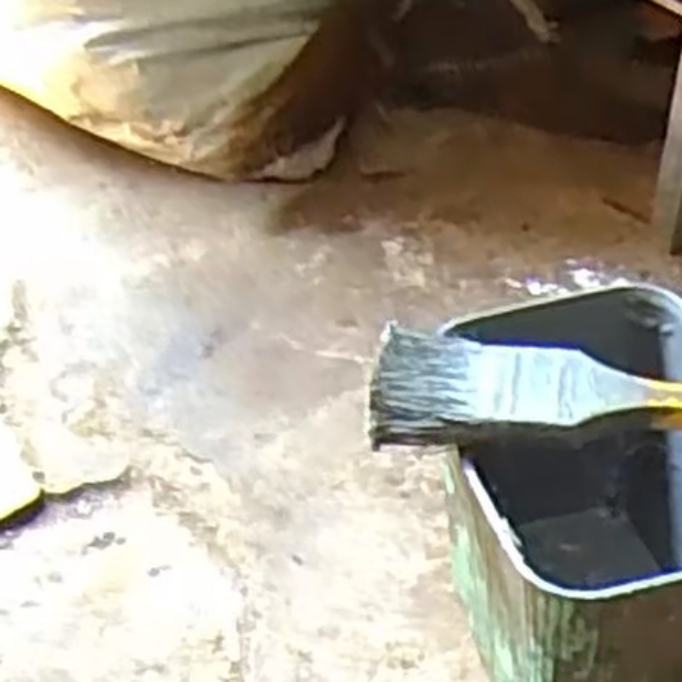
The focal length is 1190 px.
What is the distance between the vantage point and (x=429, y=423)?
17.57 inches

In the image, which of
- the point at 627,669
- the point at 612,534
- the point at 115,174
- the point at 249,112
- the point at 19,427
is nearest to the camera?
the point at 627,669

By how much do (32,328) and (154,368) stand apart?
0.10 m

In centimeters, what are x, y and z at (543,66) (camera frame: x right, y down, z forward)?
(16.9, -22.7, 100.2)

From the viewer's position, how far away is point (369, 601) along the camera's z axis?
1.989 feet

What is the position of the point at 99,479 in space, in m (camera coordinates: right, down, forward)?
(-0.142, 0.082, 0.706)

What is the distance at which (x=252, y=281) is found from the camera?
2.736 ft

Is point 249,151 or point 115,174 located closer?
point 249,151

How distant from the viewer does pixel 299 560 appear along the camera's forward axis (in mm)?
632

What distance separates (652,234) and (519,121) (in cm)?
20.1

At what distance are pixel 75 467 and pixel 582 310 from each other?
33.6 centimetres

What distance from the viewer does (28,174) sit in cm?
98.7

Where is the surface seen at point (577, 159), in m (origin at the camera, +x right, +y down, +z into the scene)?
(0.188, -0.143, 0.947)

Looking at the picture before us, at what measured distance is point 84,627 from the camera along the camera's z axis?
24.39 inches

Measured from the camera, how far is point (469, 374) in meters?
0.46

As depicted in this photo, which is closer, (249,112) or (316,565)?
(316,565)

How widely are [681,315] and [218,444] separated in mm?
304

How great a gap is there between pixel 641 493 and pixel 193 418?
0.28 m

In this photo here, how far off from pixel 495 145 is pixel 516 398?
57.1 centimetres

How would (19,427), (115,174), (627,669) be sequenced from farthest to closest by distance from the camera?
(115,174) → (19,427) → (627,669)

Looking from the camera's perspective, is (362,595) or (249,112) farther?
(249,112)

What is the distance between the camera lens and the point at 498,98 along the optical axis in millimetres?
1007

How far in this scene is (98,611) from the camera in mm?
628
